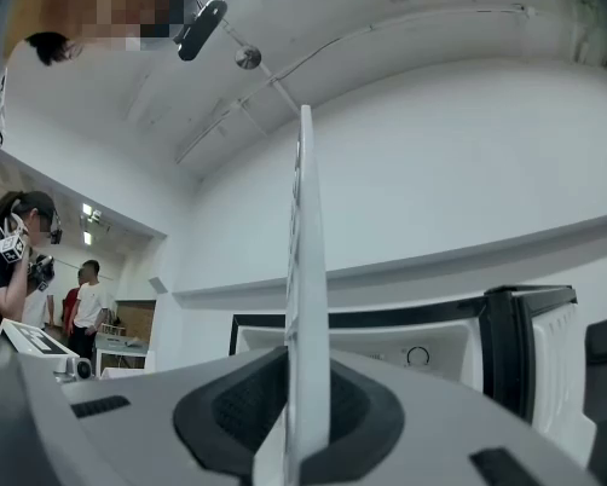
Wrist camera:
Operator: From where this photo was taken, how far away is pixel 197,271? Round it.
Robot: 157 cm
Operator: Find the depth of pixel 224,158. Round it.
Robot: 227 cm
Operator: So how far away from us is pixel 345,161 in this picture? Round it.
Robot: 114 cm
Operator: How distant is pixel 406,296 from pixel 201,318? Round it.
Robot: 168 cm
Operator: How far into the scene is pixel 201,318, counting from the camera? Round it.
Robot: 149 cm
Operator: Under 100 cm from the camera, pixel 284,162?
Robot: no
